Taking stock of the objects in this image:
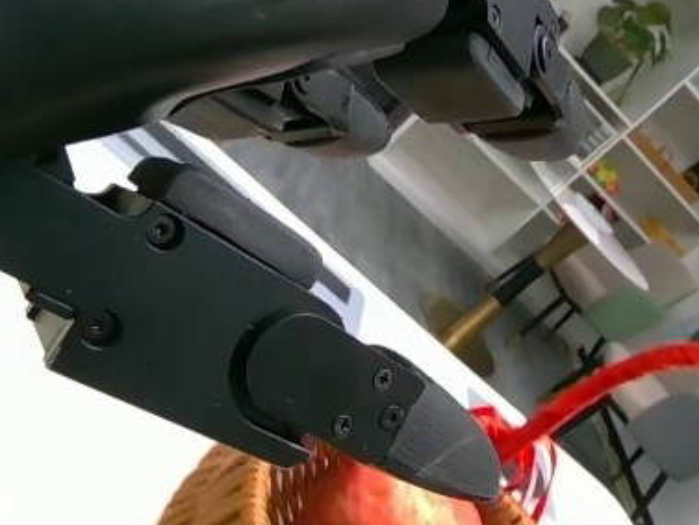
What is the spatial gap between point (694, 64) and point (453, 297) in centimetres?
167.6

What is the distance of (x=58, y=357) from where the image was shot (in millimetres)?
88

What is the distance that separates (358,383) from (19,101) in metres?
0.060

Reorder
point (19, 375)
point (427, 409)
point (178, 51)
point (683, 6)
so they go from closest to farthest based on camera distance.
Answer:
point (178, 51) → point (427, 409) → point (19, 375) → point (683, 6)

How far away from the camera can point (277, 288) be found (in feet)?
0.335

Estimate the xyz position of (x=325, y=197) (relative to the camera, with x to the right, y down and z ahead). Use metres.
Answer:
(-0.096, -0.277, 3.141)

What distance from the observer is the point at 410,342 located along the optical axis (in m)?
0.620

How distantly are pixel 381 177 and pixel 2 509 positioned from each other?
365.2 cm

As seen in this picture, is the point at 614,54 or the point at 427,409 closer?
the point at 427,409

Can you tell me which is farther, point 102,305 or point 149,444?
point 149,444

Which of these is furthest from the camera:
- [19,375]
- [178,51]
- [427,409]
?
[19,375]

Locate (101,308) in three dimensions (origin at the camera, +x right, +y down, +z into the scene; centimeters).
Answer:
(-2.9, 0.5, 9.0)

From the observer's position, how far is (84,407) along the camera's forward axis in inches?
13.16

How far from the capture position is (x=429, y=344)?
644 millimetres

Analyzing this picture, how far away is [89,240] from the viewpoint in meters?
0.088

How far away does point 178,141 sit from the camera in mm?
559

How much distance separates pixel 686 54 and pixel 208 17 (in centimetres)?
399.0

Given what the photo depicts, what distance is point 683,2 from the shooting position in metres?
3.518

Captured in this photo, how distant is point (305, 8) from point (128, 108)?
0.020 metres

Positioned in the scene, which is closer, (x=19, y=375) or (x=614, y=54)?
(x=19, y=375)

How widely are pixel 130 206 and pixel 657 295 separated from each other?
373.2 centimetres

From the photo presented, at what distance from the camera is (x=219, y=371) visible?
0.098 m

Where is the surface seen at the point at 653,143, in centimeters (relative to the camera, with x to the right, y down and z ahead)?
(162.3, -63.5, 374.6)
